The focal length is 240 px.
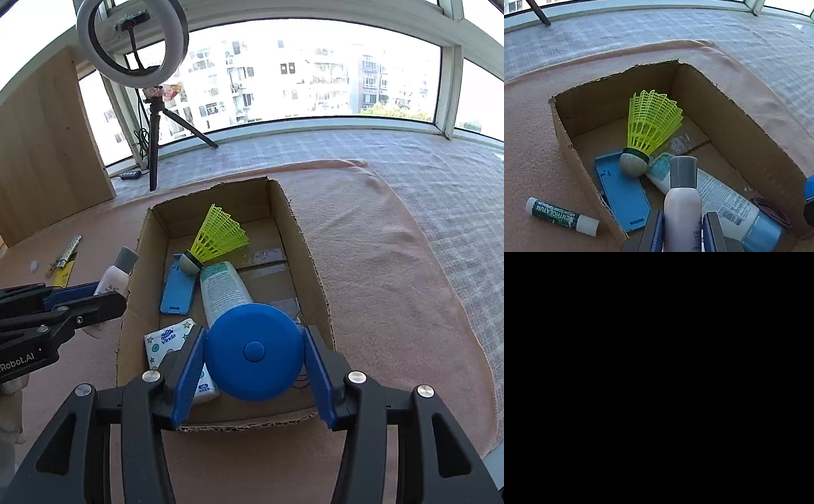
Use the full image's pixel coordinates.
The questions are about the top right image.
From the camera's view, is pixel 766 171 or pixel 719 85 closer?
pixel 766 171

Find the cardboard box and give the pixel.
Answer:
(579, 152)

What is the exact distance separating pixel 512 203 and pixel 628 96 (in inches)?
6.77

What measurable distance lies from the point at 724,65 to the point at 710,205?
1.020 ft

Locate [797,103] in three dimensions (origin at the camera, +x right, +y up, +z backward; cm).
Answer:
(27.2, 5.0, -42.6)

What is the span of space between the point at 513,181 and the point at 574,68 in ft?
0.642

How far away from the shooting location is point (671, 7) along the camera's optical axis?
61.1 cm

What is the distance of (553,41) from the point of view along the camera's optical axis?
0.399 m

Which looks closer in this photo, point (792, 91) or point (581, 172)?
point (581, 172)

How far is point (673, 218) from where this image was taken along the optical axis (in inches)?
4.21

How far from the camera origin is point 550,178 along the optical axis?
0.225 metres

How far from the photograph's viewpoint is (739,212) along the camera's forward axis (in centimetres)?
19.4

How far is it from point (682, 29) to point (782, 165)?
40.5 centimetres

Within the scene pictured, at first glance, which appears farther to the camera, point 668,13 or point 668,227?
point 668,13

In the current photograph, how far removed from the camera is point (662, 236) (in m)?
0.103

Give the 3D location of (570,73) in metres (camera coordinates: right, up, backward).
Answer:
(-0.131, 0.080, -0.338)

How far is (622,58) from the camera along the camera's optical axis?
0.386m

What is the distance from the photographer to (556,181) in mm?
225
